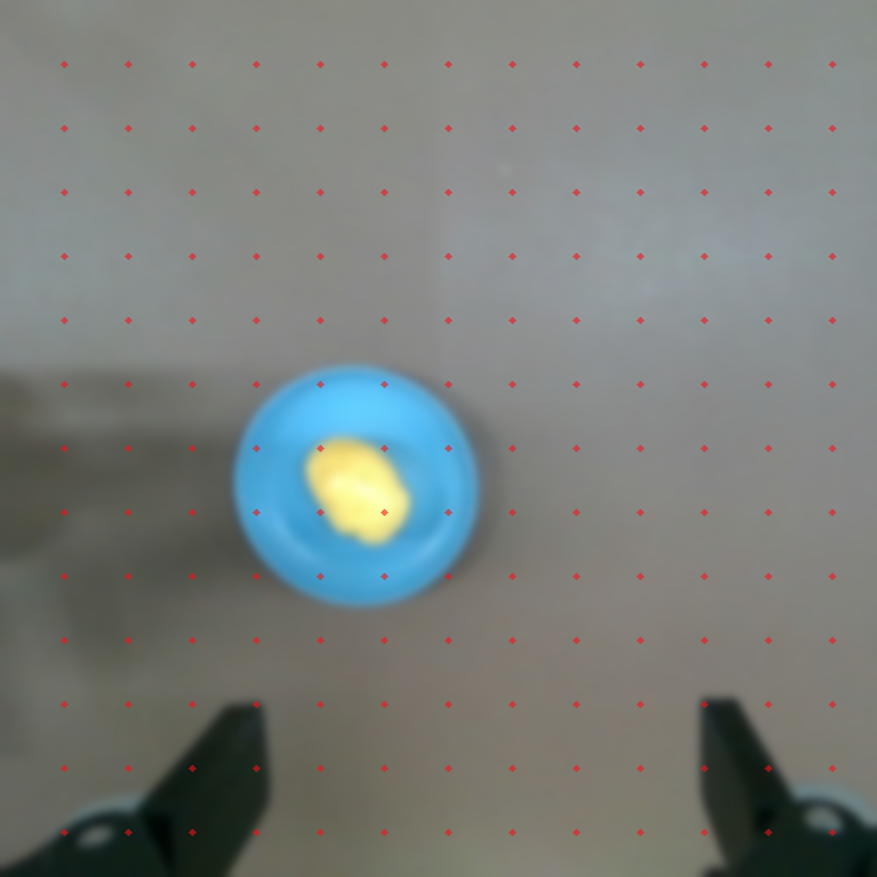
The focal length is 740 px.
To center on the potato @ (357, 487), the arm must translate left.
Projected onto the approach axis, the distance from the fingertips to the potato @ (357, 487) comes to 40.8 cm.
